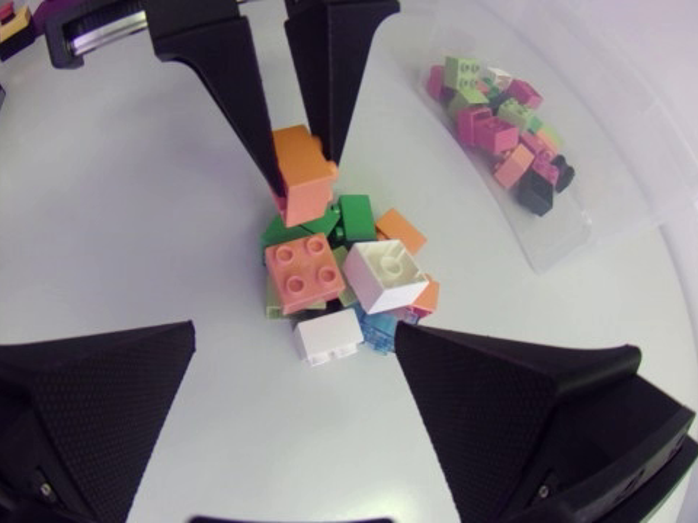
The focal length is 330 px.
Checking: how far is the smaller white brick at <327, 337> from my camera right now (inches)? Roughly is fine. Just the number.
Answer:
7
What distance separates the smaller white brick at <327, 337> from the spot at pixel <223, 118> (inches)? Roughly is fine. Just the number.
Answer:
8
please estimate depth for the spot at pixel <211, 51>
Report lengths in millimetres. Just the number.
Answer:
81
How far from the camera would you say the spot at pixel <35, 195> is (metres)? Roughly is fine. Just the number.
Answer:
0.18
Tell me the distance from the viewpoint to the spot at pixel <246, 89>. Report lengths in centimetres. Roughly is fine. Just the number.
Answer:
10
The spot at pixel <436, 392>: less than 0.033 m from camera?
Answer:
no
